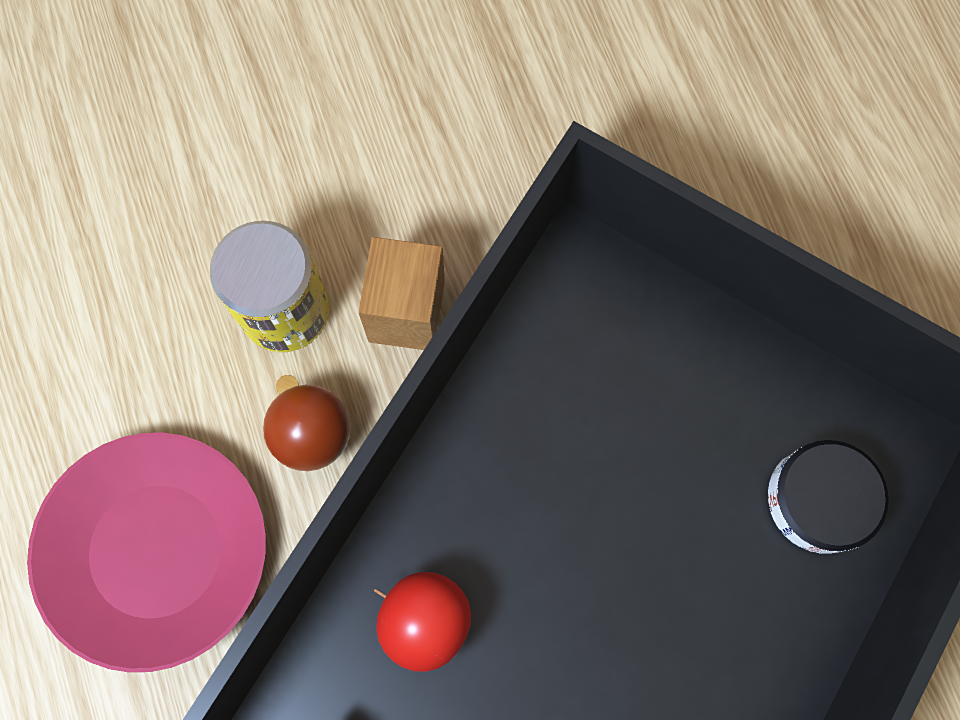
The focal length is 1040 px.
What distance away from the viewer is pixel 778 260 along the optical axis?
76.5 cm

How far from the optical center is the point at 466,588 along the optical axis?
2.641ft

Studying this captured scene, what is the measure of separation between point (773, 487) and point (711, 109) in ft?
1.101

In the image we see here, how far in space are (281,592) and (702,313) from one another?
0.408m

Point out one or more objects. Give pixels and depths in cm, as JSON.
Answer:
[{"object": "block", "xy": [402, 293], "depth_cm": 77.7}, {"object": "ball", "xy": [306, 427], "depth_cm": 77.1}]

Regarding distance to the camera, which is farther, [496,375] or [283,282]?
[496,375]

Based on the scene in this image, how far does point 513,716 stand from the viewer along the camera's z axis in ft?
2.567

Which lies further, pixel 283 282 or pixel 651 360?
pixel 651 360

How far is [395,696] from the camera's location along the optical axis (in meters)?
0.785

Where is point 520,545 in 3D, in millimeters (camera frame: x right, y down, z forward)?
(32, 145, 814)

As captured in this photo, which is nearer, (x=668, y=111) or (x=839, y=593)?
(x=839, y=593)

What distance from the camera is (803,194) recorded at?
2.930 ft

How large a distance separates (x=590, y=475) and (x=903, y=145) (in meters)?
0.403

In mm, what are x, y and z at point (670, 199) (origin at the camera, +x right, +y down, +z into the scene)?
(142, -120, 776)

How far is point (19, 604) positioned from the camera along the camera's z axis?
0.801 metres

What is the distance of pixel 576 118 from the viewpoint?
908 millimetres

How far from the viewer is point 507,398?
2.764ft

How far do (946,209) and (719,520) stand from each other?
1.110 feet
